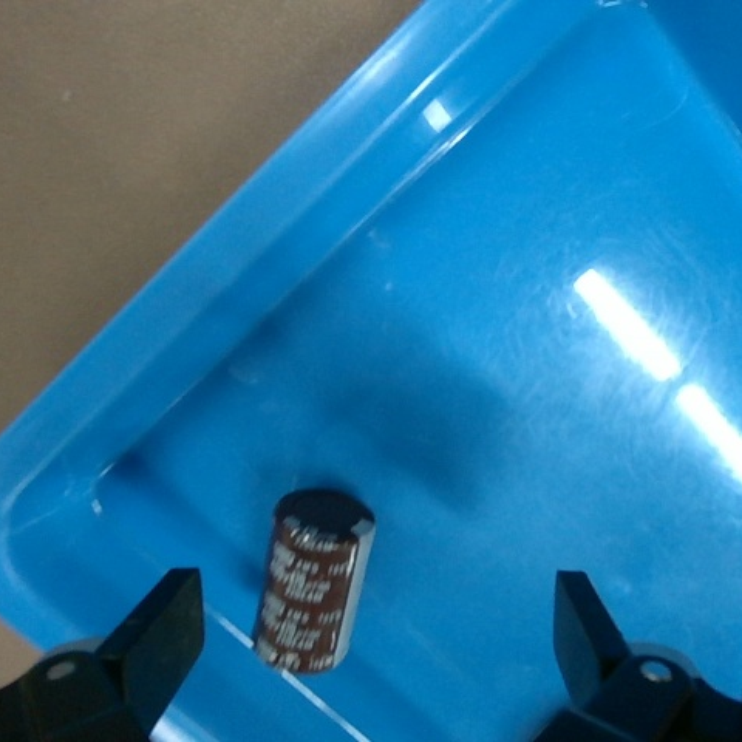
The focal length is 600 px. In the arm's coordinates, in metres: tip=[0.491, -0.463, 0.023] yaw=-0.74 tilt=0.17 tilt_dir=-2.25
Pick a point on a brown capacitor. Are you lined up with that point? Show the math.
Brown capacitor: pixel (314, 578)
Going straight down, the gripper lands at: (382, 550)
Offset right in the image ≈ -0.017 m
Offset up in the image ≈ 0.008 m (as if seen from straight overhead; perspective puts the point's pixel below the landing spot)
Image right, in the arm's axes = (cos(yaw), sin(yaw)) = (cos(-0.74), sin(-0.74)) = (0.738, -0.674)
Image up, in the arm's axes = (-sin(yaw), cos(yaw)) = (0.674, 0.738)
Move = offset right × image right + offset up × image up = -0.017 × (0.738, -0.674) + 0.008 × (0.674, 0.738) = (-0.007, 0.017) m
Target = tip + move = (0.491, -0.463) + (-0.007, 0.017) = (0.484, -0.446) m
Distance to move = √((-0.007)² + 0.017²) = 0.018 m
Lined up (within 0.02 m)? 0.018 < 0.02, so yes
